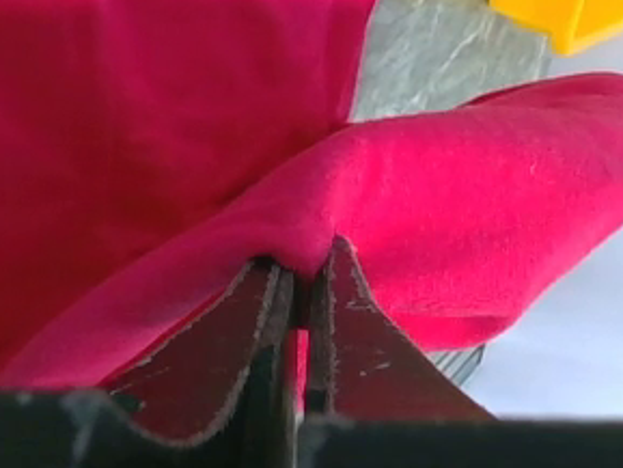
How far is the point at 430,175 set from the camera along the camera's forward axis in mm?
176

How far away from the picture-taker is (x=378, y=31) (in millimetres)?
416

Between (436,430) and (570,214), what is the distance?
0.592 feet

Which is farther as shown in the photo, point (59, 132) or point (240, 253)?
point (59, 132)

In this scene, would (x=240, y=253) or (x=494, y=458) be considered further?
(x=240, y=253)

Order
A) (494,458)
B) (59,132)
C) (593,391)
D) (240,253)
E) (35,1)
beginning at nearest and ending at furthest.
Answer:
(494,458) < (240,253) < (35,1) < (59,132) < (593,391)

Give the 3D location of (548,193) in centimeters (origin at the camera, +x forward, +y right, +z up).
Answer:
(19.9, 5.7, 1.0)

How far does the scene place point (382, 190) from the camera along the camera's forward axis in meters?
0.168

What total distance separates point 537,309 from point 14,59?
71.3cm

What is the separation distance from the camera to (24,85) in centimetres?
22.9

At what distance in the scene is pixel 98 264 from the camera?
28.4cm

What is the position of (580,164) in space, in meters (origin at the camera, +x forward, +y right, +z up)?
(0.207, 0.067, 0.017)

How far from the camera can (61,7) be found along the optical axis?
222 mm

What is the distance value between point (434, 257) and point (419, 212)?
1.2cm

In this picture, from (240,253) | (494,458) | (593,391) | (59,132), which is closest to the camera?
(494,458)

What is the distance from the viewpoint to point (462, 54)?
531mm

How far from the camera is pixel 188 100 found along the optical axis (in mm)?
296

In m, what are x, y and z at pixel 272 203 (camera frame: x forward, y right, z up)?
(0.142, -0.006, 0.005)

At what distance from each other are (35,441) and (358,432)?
1.3 centimetres

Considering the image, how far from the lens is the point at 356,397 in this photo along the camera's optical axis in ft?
0.263

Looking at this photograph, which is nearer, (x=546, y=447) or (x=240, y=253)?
(x=546, y=447)

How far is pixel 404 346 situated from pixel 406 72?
388mm
